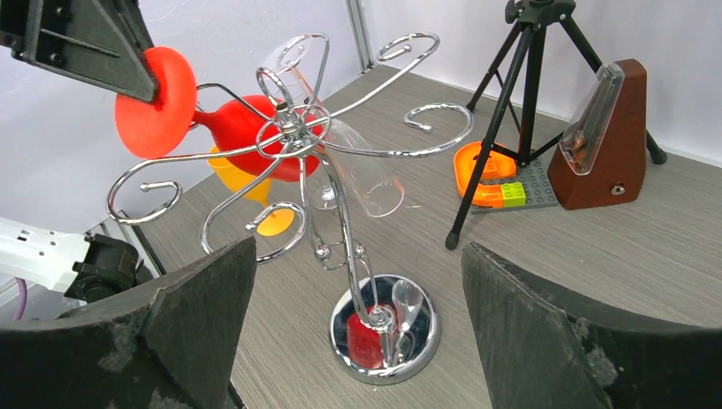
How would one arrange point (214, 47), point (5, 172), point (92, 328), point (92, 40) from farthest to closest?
point (214, 47) > point (5, 172) > point (92, 40) > point (92, 328)

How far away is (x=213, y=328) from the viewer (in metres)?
0.108

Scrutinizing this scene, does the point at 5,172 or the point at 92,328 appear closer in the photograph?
the point at 92,328

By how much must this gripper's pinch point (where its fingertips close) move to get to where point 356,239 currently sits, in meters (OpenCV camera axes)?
(-0.008, 0.039, 0.455)

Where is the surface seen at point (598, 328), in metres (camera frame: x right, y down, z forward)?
(0.041, 0.021, 0.063)

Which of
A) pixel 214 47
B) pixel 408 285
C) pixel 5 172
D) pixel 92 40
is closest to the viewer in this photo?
pixel 92 40

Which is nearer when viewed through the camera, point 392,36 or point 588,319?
point 588,319

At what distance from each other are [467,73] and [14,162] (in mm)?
894

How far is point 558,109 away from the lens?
0.712 metres

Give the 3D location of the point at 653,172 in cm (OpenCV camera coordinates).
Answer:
(45.1, -5.2, 56.6)

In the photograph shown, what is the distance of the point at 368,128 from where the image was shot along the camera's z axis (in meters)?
0.811

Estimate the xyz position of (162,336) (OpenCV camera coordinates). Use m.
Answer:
(-0.045, 0.029, 0.081)

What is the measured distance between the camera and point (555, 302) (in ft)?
0.271

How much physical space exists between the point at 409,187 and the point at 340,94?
15.81 inches

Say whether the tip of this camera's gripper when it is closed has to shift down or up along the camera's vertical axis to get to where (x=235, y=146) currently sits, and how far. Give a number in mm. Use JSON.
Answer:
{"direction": "up", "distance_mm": 64}

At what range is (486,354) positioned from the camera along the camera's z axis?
0.391ft

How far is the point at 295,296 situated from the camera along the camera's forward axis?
554 mm

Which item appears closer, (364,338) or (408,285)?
(364,338)

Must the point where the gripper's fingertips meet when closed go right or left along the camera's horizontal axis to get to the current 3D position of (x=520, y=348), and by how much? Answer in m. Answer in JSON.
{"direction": "right", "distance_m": 0.043}

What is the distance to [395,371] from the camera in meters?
0.437

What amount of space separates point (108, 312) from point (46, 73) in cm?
76.8

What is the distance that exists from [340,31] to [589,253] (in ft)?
2.592

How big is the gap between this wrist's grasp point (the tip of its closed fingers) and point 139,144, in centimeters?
18.7

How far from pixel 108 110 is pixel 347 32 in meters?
0.598

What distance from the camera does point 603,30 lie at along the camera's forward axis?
57.7cm

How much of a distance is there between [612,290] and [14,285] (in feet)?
3.280

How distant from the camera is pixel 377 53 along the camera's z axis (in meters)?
1.005
